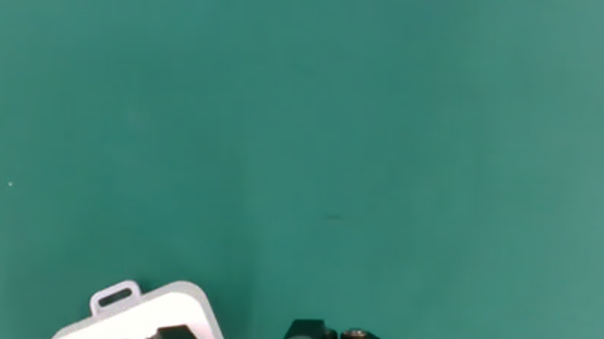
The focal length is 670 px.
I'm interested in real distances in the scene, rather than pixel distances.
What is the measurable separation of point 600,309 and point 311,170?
0.143 metres

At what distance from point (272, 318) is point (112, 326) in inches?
2.85

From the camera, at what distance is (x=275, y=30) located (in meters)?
0.301

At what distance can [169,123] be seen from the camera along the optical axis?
29.9cm

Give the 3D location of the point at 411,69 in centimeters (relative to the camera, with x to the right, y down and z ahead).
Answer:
(4.9, -4.5, 30.6)

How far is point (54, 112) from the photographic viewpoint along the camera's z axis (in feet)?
0.969

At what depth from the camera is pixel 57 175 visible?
11.67 inches

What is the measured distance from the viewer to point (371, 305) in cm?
30.9

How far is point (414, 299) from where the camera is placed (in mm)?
310

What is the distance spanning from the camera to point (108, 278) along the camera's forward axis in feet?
0.983

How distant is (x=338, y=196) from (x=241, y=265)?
2.11 inches

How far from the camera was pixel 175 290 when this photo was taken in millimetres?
275

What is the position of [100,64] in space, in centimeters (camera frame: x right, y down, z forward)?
(-9.0, -4.7, 29.6)

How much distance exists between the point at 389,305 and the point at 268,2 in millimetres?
147

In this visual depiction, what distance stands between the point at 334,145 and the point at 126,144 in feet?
0.307

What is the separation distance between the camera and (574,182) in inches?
12.35

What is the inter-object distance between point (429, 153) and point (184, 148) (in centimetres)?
11.0

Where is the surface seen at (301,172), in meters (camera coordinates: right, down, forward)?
(0.000, 0.001, 0.305)
